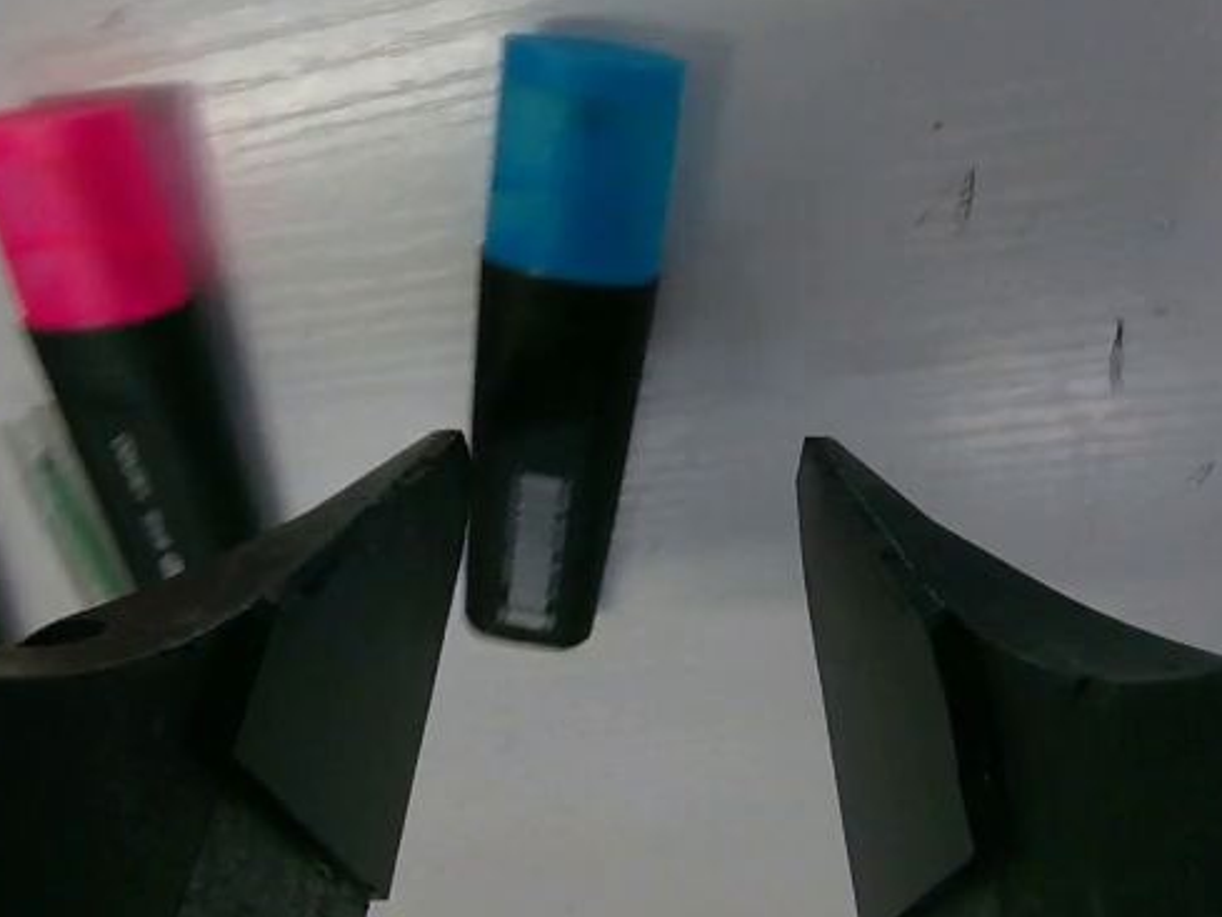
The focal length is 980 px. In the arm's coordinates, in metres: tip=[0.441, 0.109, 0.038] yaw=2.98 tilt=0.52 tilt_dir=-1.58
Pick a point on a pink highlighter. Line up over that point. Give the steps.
Pink highlighter: pixel (63, 171)
Spot straight below the gripper: (636, 431)
Error right in the picture ~ -0.082 m
Error up in the picture ~ 0.043 m
Picture right, in the arm's axes = (cos(yaw), sin(yaw)) = (cos(2.98), sin(2.98)) = (-0.987, 0.161)
Picture up, in the arm's axes = (-sin(yaw), cos(yaw)) = (-0.161, -0.987)
Move = error right * picture right + error up * picture up = -0.082 * (-0.987, 0.161) + 0.043 * (-0.161, -0.987) = (0.074, -0.056) m
Target = tip + move = (0.441, 0.109) + (0.074, -0.056) = (0.515, 0.053) m
Length of the move = sqrt(0.074**2 + (-0.056)**2) = 0.093 m
Already lined up (within 0.02 m)? 0.093 >= 0.02, so no
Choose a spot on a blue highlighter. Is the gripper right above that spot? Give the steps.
Blue highlighter: pixel (586, 128)
Spot straight below the gripper: (636, 431)
Error right in the picture ~ -0.005 m
Error up in the picture ~ 0.049 m
Picture right, in the arm's axes = (cos(yaw), sin(yaw)) = (cos(2.98), sin(2.98)) = (-0.987, 0.161)
Picture up, in the arm's axes = (-sin(yaw), cos(yaw)) = (-0.161, -0.987)
Move = error right * picture right + error up * picture up = -0.005 * (-0.987, 0.161) + 0.049 * (-0.161, -0.987) = (-0.003, -0.049) m
Target = tip + move = (0.441, 0.109) + (-0.003, -0.049) = (0.438, 0.060) m
Length of the move = sqrt((-0.003)**2 + (-0.049)**2) = 0.049 m
Lined up (within 0.02 m)? 0.049 >= 0.02, so no
